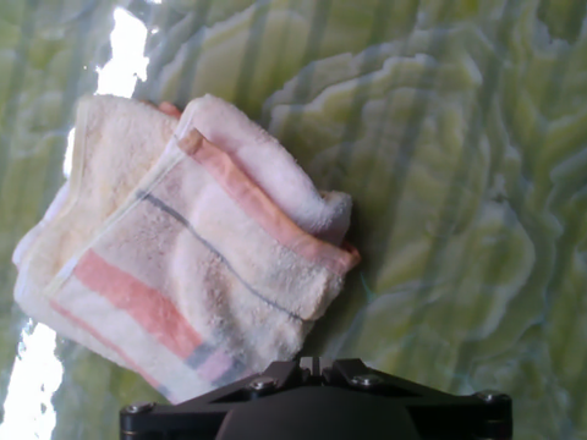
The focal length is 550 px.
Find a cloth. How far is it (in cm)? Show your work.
Pixel: (193, 286)
Endpoints: (111, 360), (256, 126)
Apparent size = sqrt((256 - 111)**2 + (360 - 126)**2) = 275 px
True size ~ 18.5 cm
Distance from the camera = focal length * true size / apparent size = 550 * 18.5 / 275 = 37.0 cm
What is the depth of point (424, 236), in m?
0.38
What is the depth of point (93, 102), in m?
0.34
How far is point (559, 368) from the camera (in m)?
0.38
